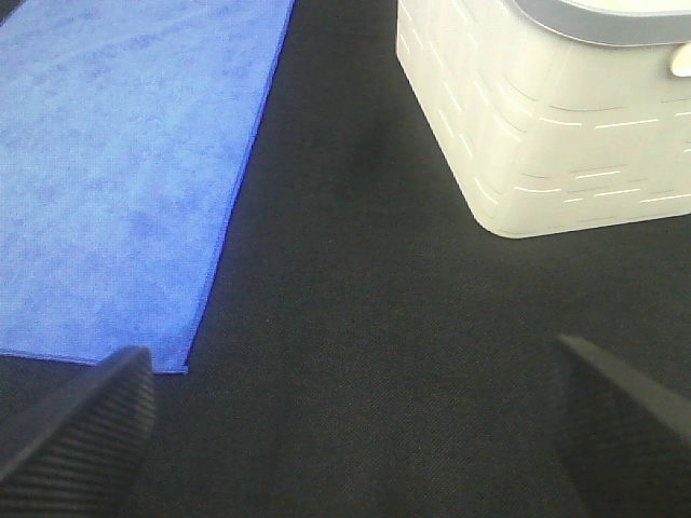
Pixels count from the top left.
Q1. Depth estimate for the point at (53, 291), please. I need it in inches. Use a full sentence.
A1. The estimated depth of the point at (53, 291) from the camera is 15.9 inches.

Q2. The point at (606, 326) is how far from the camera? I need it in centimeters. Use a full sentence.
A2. Measured from the camera, the point at (606, 326) is 39.5 centimeters away.

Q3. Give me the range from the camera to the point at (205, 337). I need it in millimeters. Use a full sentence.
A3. Along the camera's viewing axis, the point at (205, 337) is 382 millimeters out.

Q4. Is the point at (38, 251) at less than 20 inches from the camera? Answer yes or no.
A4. Yes.

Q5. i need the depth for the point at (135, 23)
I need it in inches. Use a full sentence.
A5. The point at (135, 23) sits 24.8 inches from the camera.

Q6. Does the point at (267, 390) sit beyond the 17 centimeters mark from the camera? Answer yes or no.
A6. Yes.

